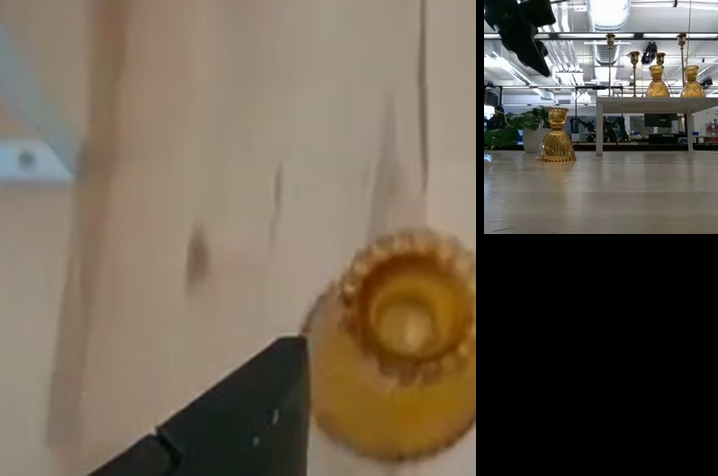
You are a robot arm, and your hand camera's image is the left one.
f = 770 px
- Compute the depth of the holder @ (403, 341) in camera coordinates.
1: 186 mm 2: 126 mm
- 1: 186 mm
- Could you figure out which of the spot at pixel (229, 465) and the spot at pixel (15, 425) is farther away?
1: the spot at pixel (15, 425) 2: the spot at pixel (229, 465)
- 1: the spot at pixel (15, 425)
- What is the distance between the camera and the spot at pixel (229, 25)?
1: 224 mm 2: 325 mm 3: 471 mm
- 2: 325 mm
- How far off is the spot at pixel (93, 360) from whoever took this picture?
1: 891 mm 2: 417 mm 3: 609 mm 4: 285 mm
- 4: 285 mm
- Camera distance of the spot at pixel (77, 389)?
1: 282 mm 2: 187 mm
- 1: 282 mm
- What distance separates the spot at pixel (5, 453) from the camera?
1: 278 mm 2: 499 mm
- 1: 278 mm
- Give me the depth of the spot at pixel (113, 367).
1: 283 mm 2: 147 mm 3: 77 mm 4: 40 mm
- 1: 283 mm
